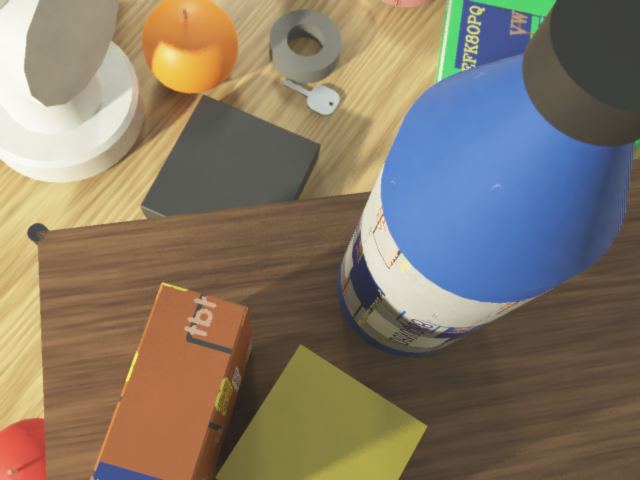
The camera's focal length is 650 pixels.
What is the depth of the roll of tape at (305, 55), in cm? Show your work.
Actual span ≈ 6.5 cm
Edge pixels: (305, 9), (305, 83)
Apparent span = 83 − 9 = 74 px
Depth = focal length × actual span / apparent span = 650 × 6.5 / 74 = 57.1 cm
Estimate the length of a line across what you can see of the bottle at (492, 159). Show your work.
Actual span ≈ 6.0 cm
Edge pixels: (439, 81), (572, 276)
Apparent span = √((572 − 439)² + (276 − 81)²) = 236 px
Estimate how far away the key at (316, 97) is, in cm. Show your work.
Actual span ≈ 5.2 cm
Edge pixels: (282, 80), (336, 107)
Apparent span = √((336 − 282)² + (107 − 80)²) = 60 px
Depth = focal length × actual span / apparent span = 650 × 5.2 / 60 = 56.3 cm
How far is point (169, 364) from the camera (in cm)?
19.5
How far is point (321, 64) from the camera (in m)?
0.542
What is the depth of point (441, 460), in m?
0.277
